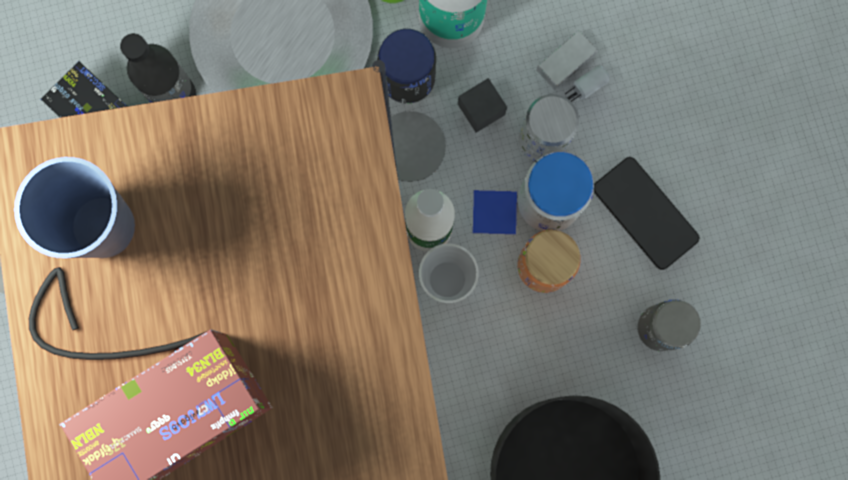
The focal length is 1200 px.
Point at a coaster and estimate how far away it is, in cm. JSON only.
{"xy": [417, 145], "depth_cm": 159.9}
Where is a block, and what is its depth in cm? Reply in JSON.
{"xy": [482, 105], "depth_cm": 156.2}
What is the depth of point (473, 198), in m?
1.592
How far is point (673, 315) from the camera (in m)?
1.465
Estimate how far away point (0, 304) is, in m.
1.575
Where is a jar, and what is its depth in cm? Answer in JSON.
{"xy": [408, 65], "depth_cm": 150.4}
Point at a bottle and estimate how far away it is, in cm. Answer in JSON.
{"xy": [429, 219], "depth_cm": 139.3}
